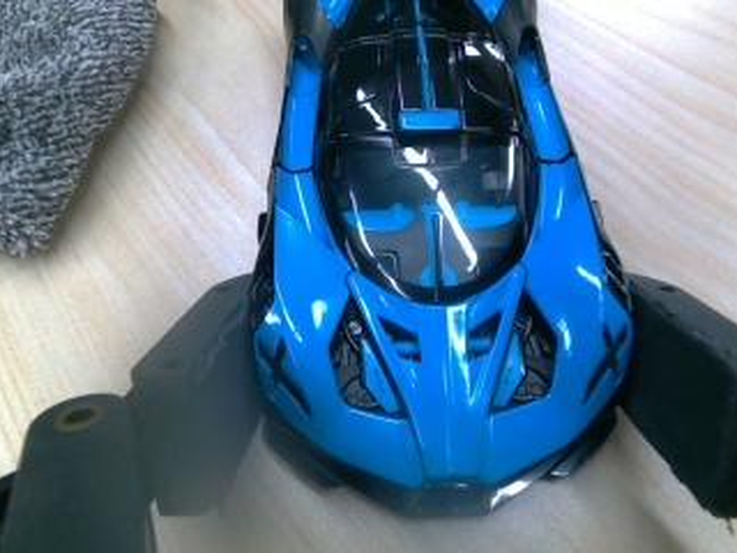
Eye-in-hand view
camera distance: the sock at pixel (x=14, y=114) less than the toy car at pixel (x=429, y=231)?
=> no
Could you tell me how far apart the toy car at pixel (x=429, y=231) and the sock at pixel (x=14, y=114) really are? Answer in a sentence.
=> Going straight from the toy car at pixel (x=429, y=231) to the sock at pixel (x=14, y=114) covers 11 cm.
What's the distance from my viewpoint to the surface at (x=238, y=74)? Answer in a sentence.
=> Along the camera's viewing axis, the surface at (x=238, y=74) is 16 cm out.
Of the surface at (x=629, y=51) and the surface at (x=712, y=381), which has the smaller depth? Answer in a sentence.
=> Comparing the surface at (x=629, y=51) with the surface at (x=712, y=381), the nearer to the camera is the surface at (x=712, y=381).
